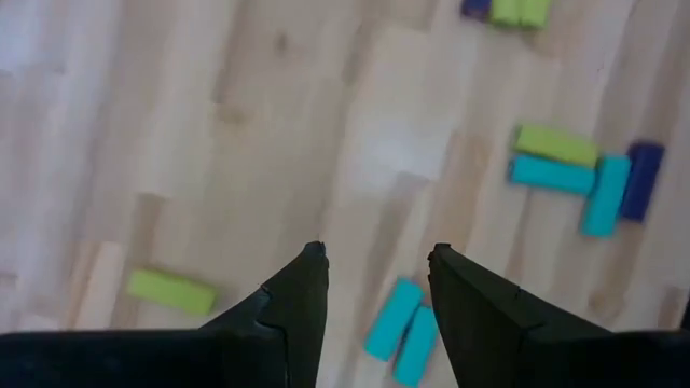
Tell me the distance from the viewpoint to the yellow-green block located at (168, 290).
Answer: 0.316 m
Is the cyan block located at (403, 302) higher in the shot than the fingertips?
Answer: No
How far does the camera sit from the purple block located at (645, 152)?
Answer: 0.321 m
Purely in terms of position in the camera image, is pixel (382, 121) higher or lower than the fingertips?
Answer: Higher
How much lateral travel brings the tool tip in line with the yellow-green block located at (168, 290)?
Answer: Left 0.174 m
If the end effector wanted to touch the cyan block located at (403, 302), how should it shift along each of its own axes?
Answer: Right 0.040 m, down 0.144 m, forward 0.172 m
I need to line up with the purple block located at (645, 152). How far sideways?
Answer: Right 0.266 m
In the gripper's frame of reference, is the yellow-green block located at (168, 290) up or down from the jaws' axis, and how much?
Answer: Down 0.132 m
